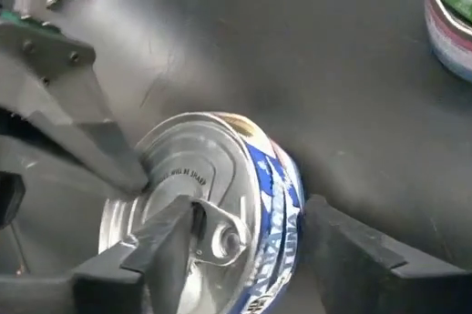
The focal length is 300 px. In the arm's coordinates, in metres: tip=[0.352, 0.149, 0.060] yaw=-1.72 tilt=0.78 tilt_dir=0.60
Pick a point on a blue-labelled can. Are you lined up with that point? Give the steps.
Blue-labelled can: at (234, 227)
Spot straight below the gripper: (256, 215)
Gap right in the picture ≈ -0.003 m
Gap up in the picture ≈ -0.005 m
Picture right, in the arm's axes = (cos(yaw), sin(yaw)) = (cos(-1.72), sin(-1.72)) = (-0.149, -0.989)
Picture up, in the arm's axes = (-sin(yaw), cos(yaw)) = (0.989, -0.149)
Move = gap right × picture right + gap up × picture up = -0.003 × (-0.149, -0.989) + (-0.005) × (0.989, -0.149) = (-0.004, 0.004) m
Goal = tip + move = (0.352, 0.149) + (-0.004, 0.004) = (0.348, 0.153) m
Length of the move = √((-0.004)² + 0.004²) = 0.006 m
Lined up (within 0.02 m)? 0.006 < 0.02, so yes
